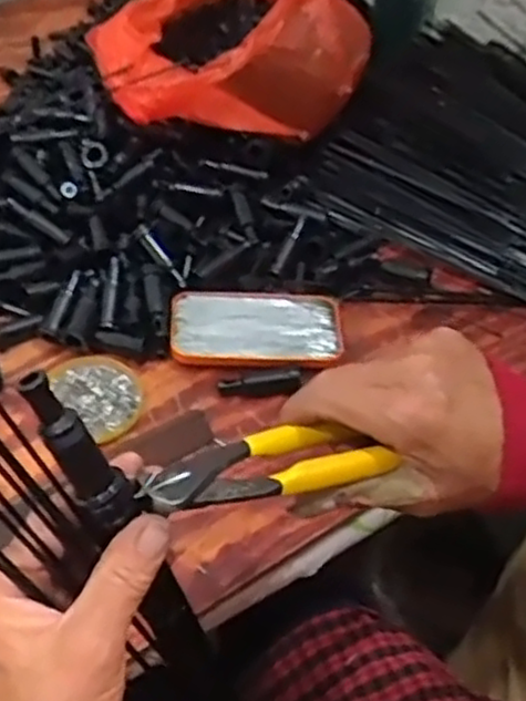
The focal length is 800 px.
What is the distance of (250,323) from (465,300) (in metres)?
0.21

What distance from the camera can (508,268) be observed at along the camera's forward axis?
785 mm

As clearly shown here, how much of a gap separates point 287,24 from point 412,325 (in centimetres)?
31.7

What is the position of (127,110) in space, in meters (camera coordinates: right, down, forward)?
(-0.129, -0.228, 0.760)

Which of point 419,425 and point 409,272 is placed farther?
point 409,272

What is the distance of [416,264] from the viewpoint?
77.9 cm

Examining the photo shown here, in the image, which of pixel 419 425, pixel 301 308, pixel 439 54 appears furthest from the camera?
pixel 439 54

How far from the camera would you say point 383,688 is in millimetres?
629

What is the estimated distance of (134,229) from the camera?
717 mm

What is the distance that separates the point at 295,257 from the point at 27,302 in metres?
0.25

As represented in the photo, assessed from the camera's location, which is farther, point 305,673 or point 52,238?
point 52,238

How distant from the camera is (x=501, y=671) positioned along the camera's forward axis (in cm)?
104.0

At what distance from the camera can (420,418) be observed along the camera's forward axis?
36.9 cm

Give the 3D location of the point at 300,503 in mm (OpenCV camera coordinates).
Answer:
(18, 74, 383)

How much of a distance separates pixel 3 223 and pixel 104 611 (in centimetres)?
49.1

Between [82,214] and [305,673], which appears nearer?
[305,673]

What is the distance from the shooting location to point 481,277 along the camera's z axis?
78.3cm

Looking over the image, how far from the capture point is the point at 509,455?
0.38 meters

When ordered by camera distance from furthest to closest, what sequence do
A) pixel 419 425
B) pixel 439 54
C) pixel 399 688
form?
1. pixel 439 54
2. pixel 399 688
3. pixel 419 425

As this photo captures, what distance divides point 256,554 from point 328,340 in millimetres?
213

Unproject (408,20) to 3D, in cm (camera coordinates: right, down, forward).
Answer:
(17.0, -39.3, 99.2)

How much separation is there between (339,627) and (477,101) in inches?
21.91

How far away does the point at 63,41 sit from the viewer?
1052 millimetres
